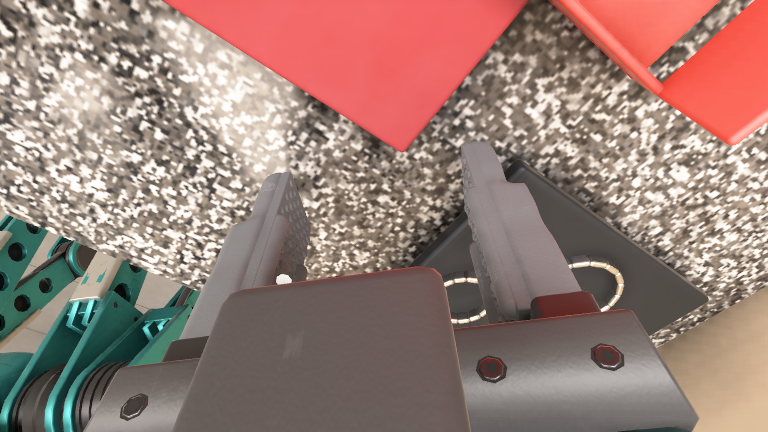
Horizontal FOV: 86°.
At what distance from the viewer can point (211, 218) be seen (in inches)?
7.19

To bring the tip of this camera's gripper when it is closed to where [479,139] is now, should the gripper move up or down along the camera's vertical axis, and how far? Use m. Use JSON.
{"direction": "up", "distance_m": 0.020}

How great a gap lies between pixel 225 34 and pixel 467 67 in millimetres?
76

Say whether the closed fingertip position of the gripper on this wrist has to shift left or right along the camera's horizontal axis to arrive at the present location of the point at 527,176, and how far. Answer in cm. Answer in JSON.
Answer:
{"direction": "right", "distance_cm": 5.5}

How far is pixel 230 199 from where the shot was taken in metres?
0.177

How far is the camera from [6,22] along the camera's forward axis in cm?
13.4

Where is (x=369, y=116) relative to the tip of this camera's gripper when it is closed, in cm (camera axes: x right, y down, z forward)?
(-0.4, -2.4, -1.5)

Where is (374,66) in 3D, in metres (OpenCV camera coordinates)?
(-0.003, -0.048, 0.133)

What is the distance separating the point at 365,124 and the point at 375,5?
0.124ft

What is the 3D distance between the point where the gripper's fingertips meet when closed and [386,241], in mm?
40

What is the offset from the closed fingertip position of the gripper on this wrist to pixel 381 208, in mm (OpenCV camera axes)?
(0, 7, 23)

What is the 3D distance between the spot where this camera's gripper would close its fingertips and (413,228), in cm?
3.6

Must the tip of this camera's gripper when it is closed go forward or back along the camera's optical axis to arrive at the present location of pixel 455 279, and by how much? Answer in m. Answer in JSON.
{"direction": "forward", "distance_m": 0.023}

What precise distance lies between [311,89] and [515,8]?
0.222ft

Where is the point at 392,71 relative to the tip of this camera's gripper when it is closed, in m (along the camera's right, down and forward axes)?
(0.004, -0.037, -0.024)

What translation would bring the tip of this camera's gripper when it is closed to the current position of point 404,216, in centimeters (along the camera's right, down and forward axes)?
(1.0, 1.0, 2.5)

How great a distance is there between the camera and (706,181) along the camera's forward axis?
0.572ft

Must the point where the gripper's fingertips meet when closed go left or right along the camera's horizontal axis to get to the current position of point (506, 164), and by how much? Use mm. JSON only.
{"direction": "right", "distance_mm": 51}

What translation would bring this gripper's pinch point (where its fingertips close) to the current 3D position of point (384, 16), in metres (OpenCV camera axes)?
(0.001, -0.050, -0.034)

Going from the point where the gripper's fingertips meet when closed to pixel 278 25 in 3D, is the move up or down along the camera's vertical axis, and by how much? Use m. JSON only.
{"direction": "up", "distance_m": 0.047}
